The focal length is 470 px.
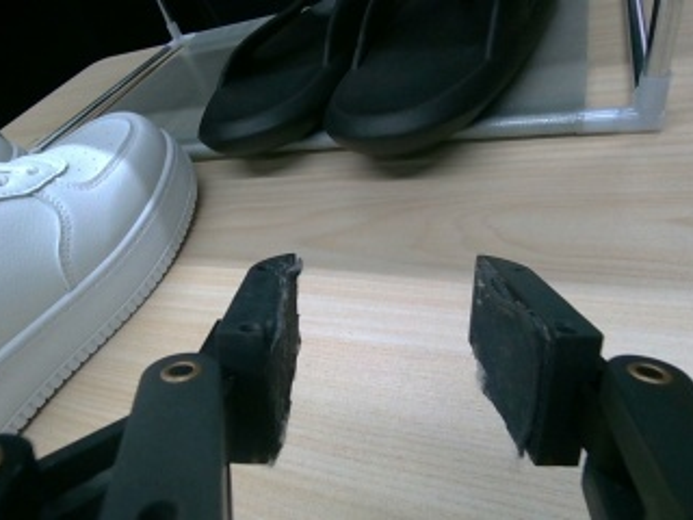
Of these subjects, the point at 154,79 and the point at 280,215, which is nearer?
the point at 280,215

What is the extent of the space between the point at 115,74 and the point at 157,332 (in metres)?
0.473

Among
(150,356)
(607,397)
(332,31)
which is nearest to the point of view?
(607,397)

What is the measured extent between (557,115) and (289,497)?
0.686ft

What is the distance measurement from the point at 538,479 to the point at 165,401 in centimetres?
11.4

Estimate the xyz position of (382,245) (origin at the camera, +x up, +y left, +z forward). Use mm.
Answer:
(7, -17, 219)

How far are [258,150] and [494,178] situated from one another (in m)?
0.132

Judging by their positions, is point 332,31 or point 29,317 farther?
point 332,31

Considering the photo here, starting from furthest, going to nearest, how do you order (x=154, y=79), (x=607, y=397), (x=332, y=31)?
(x=154, y=79)
(x=332, y=31)
(x=607, y=397)

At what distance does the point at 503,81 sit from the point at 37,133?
19.42 inches

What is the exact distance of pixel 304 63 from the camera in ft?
1.009

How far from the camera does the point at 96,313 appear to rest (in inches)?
8.69

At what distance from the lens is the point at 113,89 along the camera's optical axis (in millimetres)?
498

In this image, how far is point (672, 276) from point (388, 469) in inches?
4.70

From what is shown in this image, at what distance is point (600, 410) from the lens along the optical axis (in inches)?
2.69

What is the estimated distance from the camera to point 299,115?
0.265 metres

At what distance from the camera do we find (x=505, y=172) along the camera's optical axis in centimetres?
23.0

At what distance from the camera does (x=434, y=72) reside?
23.9cm

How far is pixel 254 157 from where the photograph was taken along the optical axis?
1.032 feet

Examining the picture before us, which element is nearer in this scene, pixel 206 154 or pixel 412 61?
pixel 412 61

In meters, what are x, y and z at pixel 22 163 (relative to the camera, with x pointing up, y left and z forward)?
(0.048, 0.160, 0.230)

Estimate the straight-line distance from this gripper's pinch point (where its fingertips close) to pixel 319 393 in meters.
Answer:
0.076

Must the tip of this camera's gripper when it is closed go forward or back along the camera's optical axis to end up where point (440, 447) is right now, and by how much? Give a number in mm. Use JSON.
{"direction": "forward", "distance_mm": 35}

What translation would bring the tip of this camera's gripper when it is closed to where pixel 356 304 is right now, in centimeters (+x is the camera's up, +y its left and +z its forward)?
(-1.0, 0.4, 8.7)

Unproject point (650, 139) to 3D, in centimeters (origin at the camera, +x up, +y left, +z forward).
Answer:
(5.5, -14.0, 21.6)

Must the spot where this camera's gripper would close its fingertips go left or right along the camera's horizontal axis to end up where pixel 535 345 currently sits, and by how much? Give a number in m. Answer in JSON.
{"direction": "right", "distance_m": 0.022}

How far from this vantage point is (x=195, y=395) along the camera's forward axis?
2.57 inches
